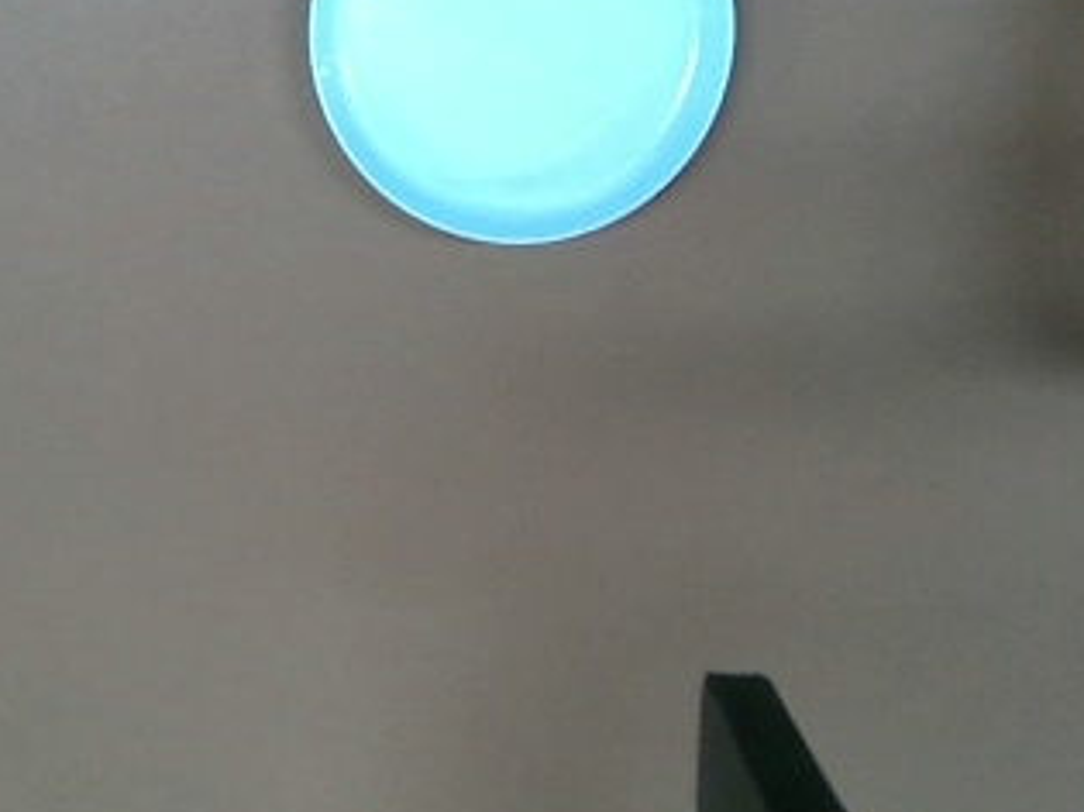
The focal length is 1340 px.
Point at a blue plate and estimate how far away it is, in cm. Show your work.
Pixel: (521, 8)
Edge pixels: (311, 30), (734, 30)
Size in the image = 734 - 311 = 423 px
True size ≈ 18.6 cm
Distance = focal length * true size / size in the image = 1340 * 18.6 / 423 = 58.9 cm
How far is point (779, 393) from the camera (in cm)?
62.6
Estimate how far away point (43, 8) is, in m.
0.615
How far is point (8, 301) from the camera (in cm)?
64.0
